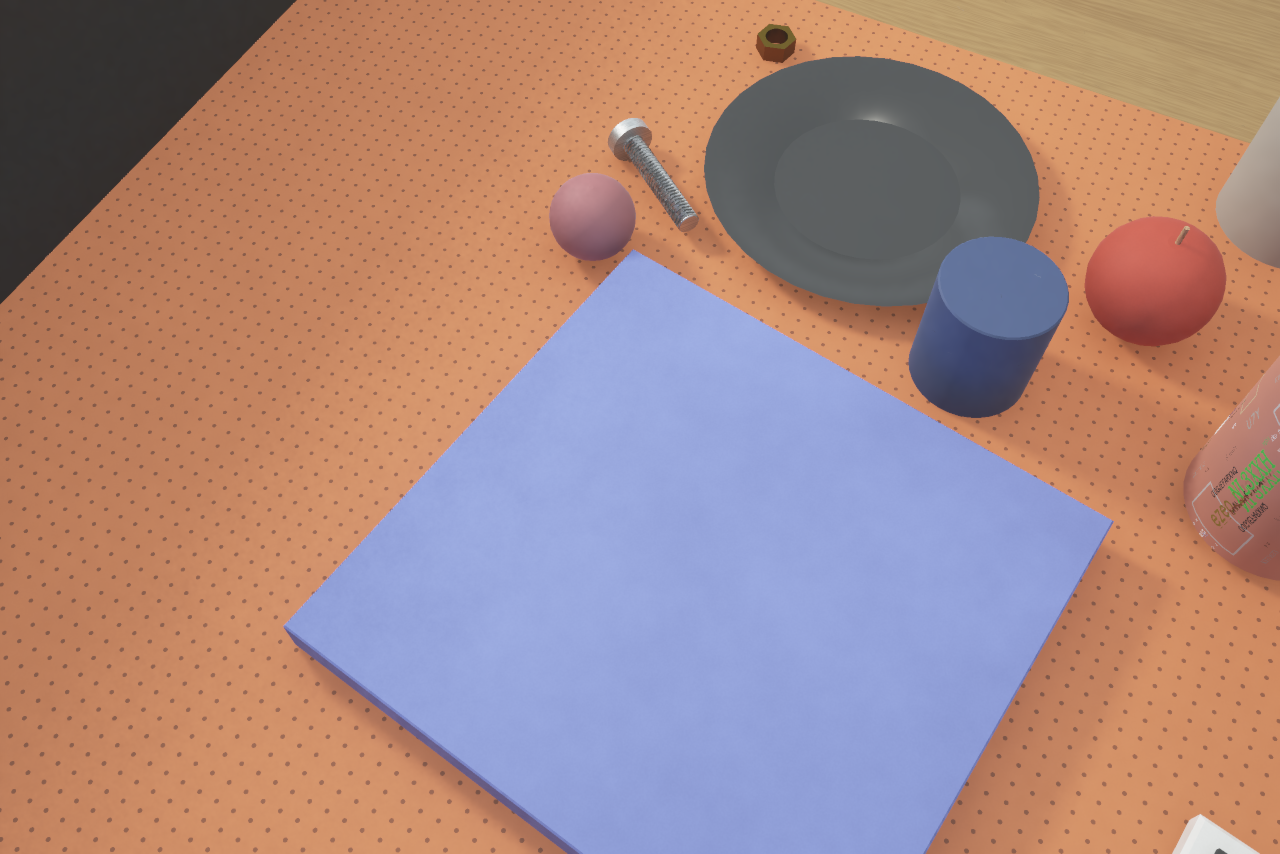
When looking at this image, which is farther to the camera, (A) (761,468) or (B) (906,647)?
(A) (761,468)

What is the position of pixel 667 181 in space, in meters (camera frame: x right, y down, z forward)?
(0.014, -0.125, 0.599)

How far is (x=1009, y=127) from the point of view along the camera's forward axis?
2.040ft

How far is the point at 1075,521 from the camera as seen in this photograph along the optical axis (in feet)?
1.624

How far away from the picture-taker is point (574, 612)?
473mm

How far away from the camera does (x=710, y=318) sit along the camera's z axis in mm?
548

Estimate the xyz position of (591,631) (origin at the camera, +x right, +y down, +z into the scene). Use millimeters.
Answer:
(-19, 82, 468)

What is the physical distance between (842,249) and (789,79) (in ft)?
0.371

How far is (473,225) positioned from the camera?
60.4 cm

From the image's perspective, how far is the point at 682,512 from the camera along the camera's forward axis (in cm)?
49.6

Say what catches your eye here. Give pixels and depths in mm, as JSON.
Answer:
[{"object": "nut", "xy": [779, 37], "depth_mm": 671}, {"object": "cylinder", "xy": [986, 326], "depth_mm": 494}]

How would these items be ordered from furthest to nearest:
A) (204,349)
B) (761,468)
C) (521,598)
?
(204,349) → (761,468) → (521,598)

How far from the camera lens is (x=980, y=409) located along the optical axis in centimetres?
53.9

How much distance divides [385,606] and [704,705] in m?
0.134

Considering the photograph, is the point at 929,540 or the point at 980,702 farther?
the point at 929,540

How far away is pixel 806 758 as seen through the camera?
443mm

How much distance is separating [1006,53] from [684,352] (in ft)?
4.418

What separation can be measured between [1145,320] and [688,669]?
265 mm
